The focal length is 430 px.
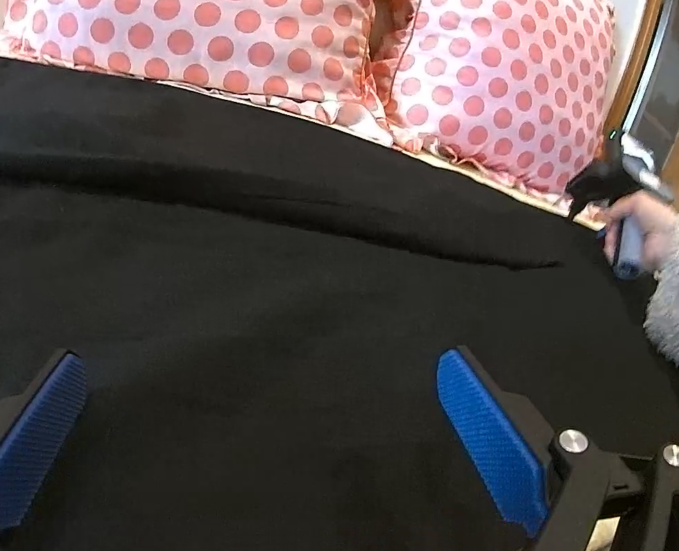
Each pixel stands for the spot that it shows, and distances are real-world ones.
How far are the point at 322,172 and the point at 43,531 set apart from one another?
0.795 feet

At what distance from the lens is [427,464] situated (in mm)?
141

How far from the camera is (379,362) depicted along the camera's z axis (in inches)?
6.98

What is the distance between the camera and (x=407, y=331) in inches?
7.92

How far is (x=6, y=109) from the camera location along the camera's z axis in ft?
0.648

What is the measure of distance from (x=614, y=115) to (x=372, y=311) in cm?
92.0

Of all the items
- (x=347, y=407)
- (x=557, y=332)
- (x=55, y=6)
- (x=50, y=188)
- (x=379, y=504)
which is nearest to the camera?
(x=379, y=504)

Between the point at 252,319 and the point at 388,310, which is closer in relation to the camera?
the point at 252,319

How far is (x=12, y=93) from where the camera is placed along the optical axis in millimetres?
227

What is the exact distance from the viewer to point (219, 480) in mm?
107

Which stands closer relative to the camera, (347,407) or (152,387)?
(152,387)

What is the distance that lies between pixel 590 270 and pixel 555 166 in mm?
274

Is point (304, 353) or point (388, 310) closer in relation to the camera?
point (304, 353)

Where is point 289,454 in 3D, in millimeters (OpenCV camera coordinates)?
(-14, 56, 124)

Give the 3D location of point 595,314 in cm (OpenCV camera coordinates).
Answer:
(20.9, 3.5, 29.9)

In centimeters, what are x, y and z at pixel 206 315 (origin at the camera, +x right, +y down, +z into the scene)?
(-5.0, 1.6, 15.7)

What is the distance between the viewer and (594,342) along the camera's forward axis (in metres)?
0.266

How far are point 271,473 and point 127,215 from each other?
139 mm

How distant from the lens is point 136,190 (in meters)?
0.196

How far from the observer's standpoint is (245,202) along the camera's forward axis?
0.731 ft

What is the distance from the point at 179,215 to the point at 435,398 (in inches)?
5.92

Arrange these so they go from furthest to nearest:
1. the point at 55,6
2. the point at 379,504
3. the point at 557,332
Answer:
the point at 55,6 > the point at 557,332 > the point at 379,504

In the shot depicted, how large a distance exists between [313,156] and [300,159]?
18 millimetres
